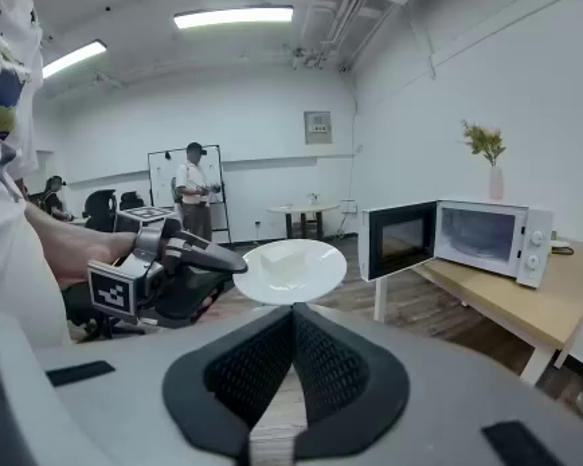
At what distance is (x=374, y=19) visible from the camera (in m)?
1.569

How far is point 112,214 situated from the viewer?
3.630 feet

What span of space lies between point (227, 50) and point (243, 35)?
0.369 meters

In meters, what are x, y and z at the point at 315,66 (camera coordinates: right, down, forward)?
(0.376, -2.641, 2.581)

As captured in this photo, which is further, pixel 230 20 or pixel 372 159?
pixel 372 159

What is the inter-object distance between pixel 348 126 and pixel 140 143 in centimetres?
337.2

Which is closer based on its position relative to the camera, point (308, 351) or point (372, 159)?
point (308, 351)

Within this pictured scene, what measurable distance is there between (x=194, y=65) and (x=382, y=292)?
3.664 metres

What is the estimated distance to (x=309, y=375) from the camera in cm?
9.6

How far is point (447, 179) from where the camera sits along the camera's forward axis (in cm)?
150.8

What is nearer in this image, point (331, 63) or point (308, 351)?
point (308, 351)

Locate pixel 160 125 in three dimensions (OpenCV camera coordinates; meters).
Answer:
(-2.036, -1.585, 2.530)

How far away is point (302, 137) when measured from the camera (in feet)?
9.536

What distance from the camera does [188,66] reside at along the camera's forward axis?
7.436ft

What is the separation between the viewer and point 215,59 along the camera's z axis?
2247 mm

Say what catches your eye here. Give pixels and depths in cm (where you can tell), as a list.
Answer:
- person [194, 191]
- white microwave [480, 237]: 71.8 cm
- plate [290, 269]: 27.0 cm

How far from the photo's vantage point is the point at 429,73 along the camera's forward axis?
1337 millimetres

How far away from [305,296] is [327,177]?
3111 mm
